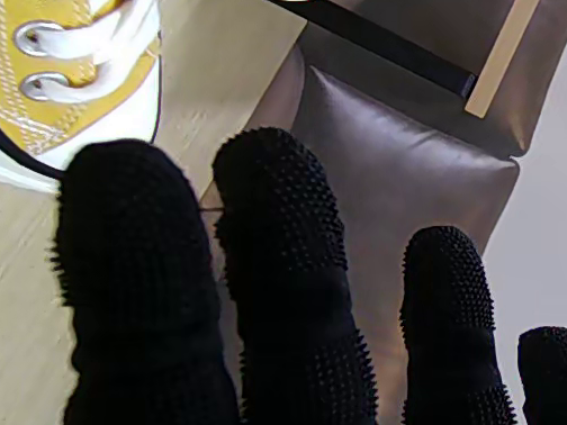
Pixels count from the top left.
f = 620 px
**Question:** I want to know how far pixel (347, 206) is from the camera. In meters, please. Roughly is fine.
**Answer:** I'd estimate 0.52m.

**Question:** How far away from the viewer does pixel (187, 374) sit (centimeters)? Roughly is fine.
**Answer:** It's about 8cm away.

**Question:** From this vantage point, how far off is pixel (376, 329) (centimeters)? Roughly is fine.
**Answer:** Close to 48cm.

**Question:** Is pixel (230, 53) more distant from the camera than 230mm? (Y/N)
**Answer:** Y

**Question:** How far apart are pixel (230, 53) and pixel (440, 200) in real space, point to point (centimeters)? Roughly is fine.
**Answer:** Close to 21cm.

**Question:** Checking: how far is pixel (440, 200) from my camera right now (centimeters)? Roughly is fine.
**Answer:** Close to 52cm.

